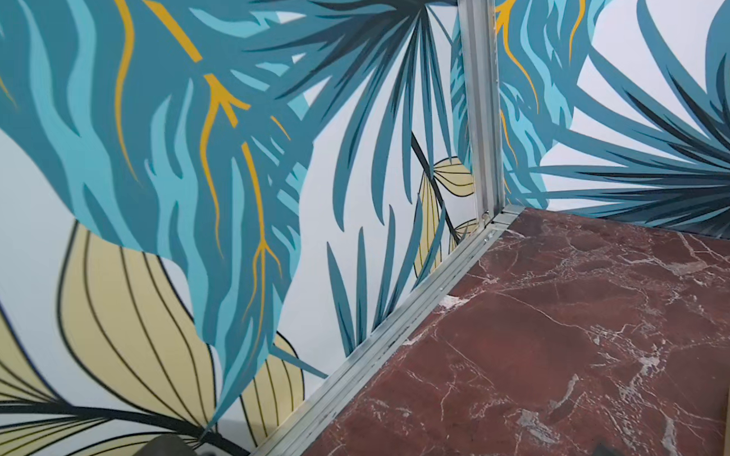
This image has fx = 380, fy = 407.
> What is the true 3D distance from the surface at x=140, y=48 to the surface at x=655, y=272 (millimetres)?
Approximately 463 millimetres
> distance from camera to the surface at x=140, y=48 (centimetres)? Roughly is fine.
Approximately 25 centimetres
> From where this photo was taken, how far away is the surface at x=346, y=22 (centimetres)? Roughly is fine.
Approximately 36 centimetres
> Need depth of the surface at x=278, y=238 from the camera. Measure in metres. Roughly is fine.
Approximately 0.35 metres
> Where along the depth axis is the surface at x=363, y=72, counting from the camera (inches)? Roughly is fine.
Approximately 15 inches
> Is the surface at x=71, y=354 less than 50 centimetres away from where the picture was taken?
Yes
